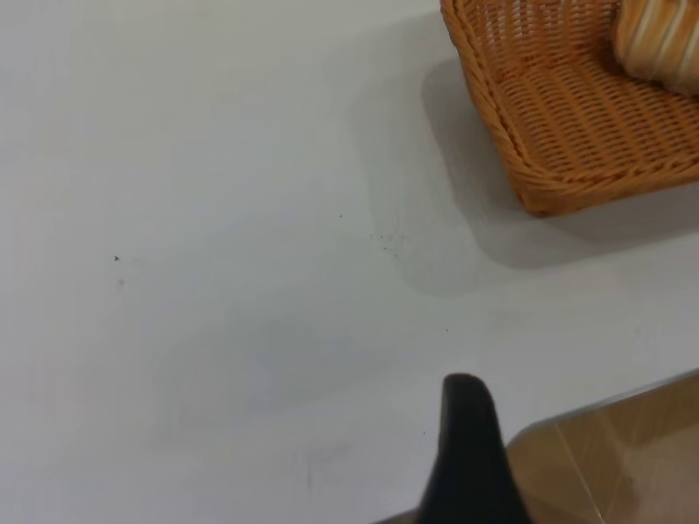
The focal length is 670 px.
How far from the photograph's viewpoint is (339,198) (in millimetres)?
498

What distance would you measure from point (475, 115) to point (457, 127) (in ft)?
0.063

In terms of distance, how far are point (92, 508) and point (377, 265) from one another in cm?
23.4

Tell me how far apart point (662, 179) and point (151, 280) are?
336 mm

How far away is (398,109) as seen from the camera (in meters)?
0.537

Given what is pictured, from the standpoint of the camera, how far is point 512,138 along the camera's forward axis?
1.350 ft

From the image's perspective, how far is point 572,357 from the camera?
435 millimetres

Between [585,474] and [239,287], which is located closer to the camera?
[239,287]

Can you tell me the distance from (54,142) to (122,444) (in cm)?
25.4

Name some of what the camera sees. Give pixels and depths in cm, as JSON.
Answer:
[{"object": "basket", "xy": [568, 121], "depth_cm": 51.2}, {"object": "wooden floor", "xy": [623, 460], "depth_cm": 107.1}]

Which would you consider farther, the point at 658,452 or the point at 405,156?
the point at 658,452

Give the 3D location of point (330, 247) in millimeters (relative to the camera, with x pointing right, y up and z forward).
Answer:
(-19, 16, 477)

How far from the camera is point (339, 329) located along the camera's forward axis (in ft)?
1.467

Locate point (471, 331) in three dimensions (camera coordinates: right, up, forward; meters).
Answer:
(0.076, -0.041, 0.445)

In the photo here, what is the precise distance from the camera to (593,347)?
17.26 inches

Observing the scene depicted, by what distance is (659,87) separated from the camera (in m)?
0.525

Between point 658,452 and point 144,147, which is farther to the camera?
point 658,452

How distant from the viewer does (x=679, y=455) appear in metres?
1.063
